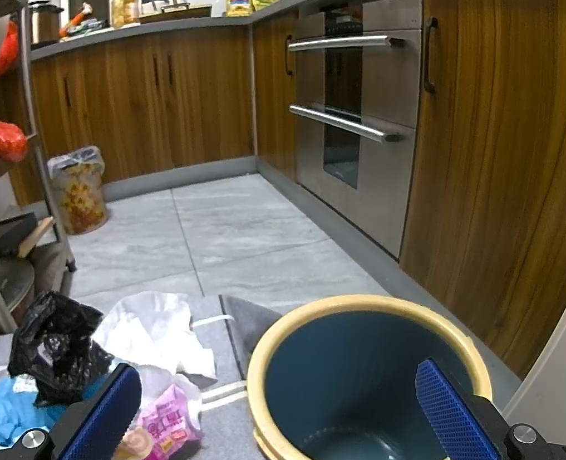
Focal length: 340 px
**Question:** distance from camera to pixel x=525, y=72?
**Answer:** Approximately 37.1 centimetres.

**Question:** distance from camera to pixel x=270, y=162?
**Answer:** Approximately 150.8 centimetres.

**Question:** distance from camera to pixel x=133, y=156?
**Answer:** Approximately 143.0 centimetres.

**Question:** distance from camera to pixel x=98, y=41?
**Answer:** Approximately 113.4 centimetres.

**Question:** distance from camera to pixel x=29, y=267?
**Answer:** Approximately 58.9 centimetres.

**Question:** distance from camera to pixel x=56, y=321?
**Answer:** Approximately 27.0 centimetres.

